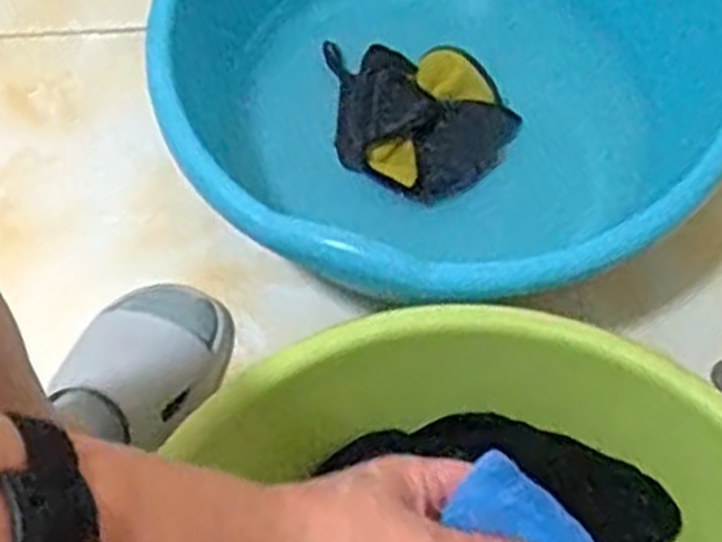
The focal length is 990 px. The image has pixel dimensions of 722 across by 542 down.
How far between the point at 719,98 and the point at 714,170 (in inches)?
2.86

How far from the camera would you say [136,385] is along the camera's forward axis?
75.3cm

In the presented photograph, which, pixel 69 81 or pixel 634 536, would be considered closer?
pixel 634 536

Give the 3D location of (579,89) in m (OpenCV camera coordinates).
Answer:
(0.186, -0.154, 0.851)

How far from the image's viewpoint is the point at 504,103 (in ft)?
2.956

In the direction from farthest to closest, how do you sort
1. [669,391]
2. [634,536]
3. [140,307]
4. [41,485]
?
[140,307]
[634,536]
[669,391]
[41,485]

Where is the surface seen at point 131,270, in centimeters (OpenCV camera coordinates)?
(-20.1, -0.1, 85.6)

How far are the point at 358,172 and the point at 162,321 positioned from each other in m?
0.212

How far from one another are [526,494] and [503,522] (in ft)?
0.053

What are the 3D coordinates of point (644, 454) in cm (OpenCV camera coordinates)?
(18.6, 12.0, 65.8)

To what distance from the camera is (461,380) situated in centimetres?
67.4

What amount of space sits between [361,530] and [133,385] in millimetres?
406

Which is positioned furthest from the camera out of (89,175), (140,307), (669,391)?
(89,175)

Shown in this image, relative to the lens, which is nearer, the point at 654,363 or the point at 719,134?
the point at 654,363

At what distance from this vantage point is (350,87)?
0.884 meters

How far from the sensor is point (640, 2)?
0.827 m

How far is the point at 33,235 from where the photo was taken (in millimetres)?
878

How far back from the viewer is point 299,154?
0.838 m

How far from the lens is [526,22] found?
88.5 centimetres

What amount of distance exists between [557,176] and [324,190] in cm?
19.5

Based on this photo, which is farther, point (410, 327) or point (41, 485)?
point (410, 327)

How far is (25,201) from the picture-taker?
0.892m

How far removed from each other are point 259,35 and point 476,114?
0.206 m
